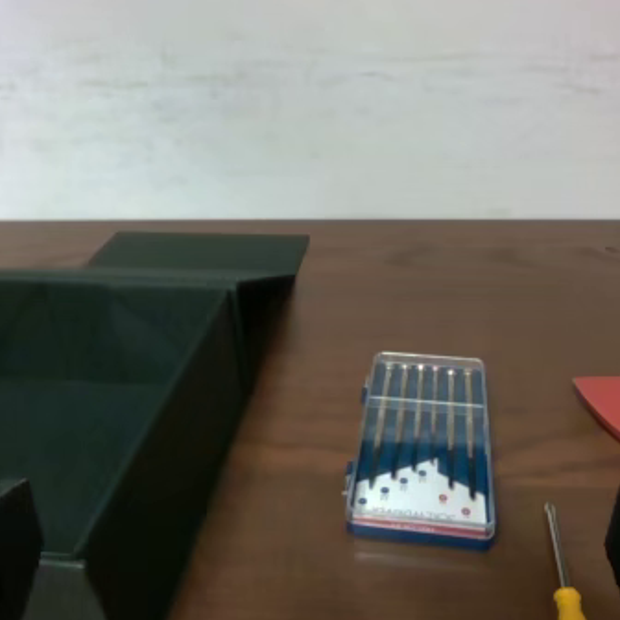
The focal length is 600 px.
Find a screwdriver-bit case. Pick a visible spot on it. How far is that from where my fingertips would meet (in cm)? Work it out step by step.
Where the fingertips would meet: pixel (318, 531), depth ≈ 9.5 cm
Screwdriver-bit case: pixel (421, 469), depth ≈ 31.3 cm
Forward = object depth - fingertip depth = 31.3 - 9.5 = 21.8 cm
Right of the fingertips ≈ 5.4 cm
Down from the fingertips ≈ 4.8 cm
Distance = sqrt(forward^2 + right^2 + down^2) = sqrt(21.8^2 + 5.4^2 + 4.8^2) = 23.0 cm
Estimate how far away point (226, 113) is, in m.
0.55
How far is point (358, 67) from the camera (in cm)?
52.2
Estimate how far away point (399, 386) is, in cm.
36.4
